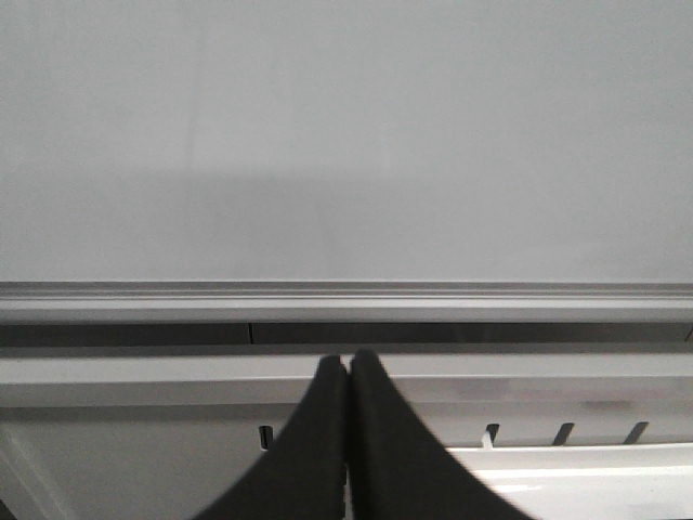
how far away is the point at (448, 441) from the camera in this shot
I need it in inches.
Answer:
~11.9 inches
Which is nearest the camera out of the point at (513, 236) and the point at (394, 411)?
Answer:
the point at (394, 411)
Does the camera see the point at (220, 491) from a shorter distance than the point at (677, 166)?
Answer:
no
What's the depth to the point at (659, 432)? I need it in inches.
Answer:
~12.0 inches
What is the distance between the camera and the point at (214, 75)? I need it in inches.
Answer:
~6.6 inches
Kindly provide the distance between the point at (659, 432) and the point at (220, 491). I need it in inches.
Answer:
~10.4 inches
